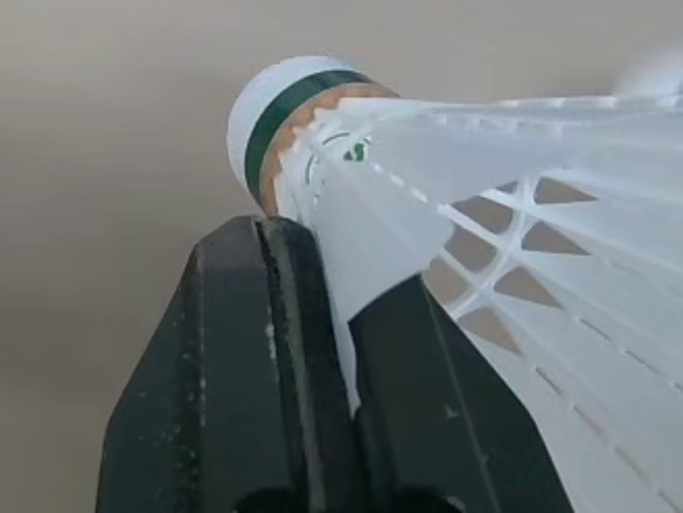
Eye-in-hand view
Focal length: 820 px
camera to the point at (592, 343) distance pls
Answer:
approx. 4.7 in
Where along the depth axis is the point at (463, 295), counting from the camera?
Answer:
approx. 4.9 in
How far does the point at (370, 306) lie from the point of view of this shot?
Answer:
approx. 2.8 in
The point at (117, 484) is how far from the camera?
Answer:
approx. 2.4 in
Please tell me the depth of the point at (362, 306) as seen from the camera.
Answer:
approx. 2.8 in
Has the point at (171, 376) got more than 5 in of space between it and the camera?
Answer:
nope
